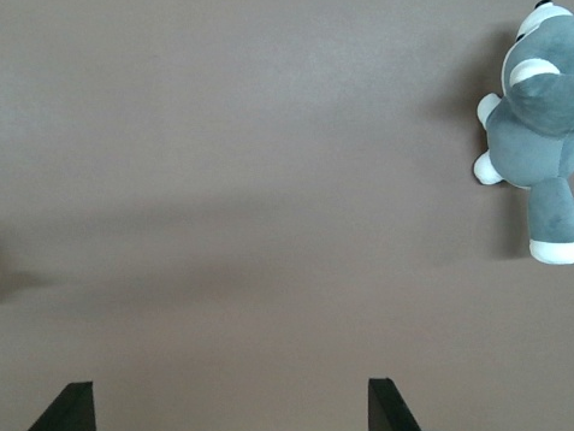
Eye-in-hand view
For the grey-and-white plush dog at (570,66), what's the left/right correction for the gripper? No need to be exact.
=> Right by 299mm.
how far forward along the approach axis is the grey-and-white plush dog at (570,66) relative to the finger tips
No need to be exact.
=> 282mm.
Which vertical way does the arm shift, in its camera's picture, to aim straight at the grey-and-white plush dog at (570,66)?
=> Up.
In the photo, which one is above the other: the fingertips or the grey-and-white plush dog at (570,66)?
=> The grey-and-white plush dog at (570,66).
